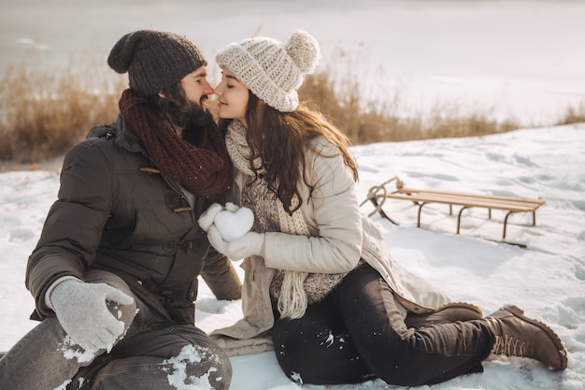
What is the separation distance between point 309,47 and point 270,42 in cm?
17

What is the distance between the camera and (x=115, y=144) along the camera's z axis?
2141 mm

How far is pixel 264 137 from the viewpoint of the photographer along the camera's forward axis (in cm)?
236

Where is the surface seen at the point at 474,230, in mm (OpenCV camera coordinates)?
(1358, 265, 4059)

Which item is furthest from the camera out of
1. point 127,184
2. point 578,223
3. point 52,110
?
point 52,110

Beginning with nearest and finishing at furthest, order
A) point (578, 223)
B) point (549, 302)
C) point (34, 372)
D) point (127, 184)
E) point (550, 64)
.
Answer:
point (34, 372), point (127, 184), point (549, 302), point (578, 223), point (550, 64)

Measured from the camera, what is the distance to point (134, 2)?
2583 centimetres

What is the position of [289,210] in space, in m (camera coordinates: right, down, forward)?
(-0.01, 0.07, 2.36)

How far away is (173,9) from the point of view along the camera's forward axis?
23.9 metres

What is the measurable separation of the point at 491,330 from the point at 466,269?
112 centimetres

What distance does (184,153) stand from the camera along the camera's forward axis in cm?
218

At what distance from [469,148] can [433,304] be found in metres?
4.02

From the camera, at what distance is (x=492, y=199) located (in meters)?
4.04

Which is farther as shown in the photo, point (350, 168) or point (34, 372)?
point (350, 168)

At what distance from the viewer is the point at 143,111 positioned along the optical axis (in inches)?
86.8

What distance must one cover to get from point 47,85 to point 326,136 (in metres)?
6.28

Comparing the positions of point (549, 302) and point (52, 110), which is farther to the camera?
point (52, 110)

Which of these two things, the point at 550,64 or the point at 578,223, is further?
the point at 550,64

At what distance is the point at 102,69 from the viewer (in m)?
8.02

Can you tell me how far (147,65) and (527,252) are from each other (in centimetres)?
272

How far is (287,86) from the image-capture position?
2344mm

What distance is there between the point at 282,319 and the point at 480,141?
487 cm

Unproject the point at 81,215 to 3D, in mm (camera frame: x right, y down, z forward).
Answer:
(-769, 75, 1981)
